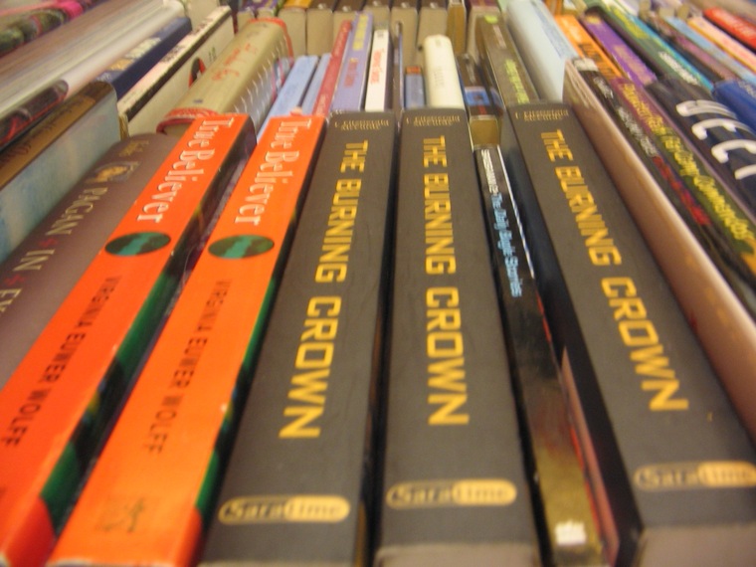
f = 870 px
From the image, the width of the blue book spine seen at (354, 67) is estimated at 0.6 inches.
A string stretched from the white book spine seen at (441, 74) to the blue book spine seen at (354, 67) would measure 2.2 inches.
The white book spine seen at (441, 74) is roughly 0.8 inches across.
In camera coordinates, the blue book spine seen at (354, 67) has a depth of 21.4 inches.
